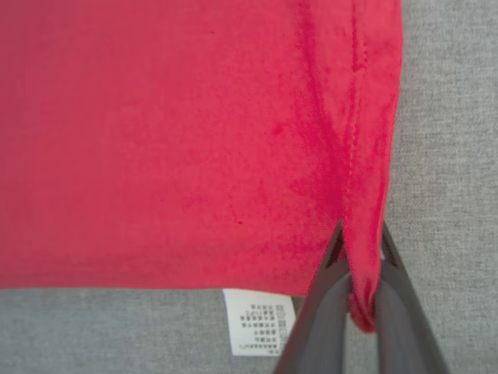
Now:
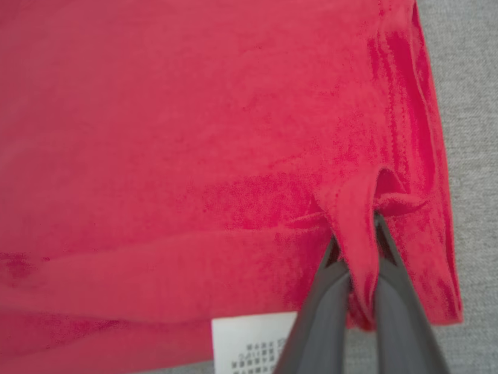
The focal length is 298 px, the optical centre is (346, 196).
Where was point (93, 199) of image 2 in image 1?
out of view
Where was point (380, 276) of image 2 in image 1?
on the gripper
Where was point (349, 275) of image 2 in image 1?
on the gripper
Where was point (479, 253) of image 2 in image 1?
out of view
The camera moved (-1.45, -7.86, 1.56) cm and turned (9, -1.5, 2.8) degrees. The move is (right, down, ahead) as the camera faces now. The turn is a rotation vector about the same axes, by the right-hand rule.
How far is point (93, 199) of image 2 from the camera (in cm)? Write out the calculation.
Same point in image 1: out of view, so can't triangulate
Depth ≈ 12.1 cm
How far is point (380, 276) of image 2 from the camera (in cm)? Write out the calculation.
Same point in image 1: it moves with the camera, so can't triangulate
Depth ≈ 7.4 cm
